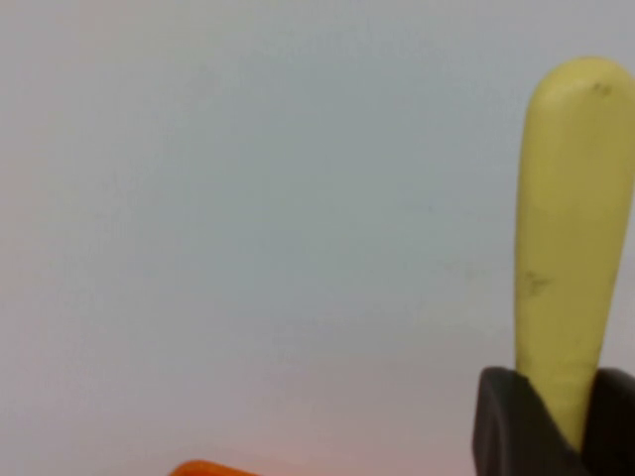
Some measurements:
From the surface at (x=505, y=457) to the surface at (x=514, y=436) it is 0.005 m.
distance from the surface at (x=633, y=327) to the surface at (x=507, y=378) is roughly 0.148 m
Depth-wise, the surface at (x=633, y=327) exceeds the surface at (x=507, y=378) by 0.121 m.
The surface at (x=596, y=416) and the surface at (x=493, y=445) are 0.025 m apart.
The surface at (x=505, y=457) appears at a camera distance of 0.085 m.
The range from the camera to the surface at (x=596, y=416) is 0.112 m.
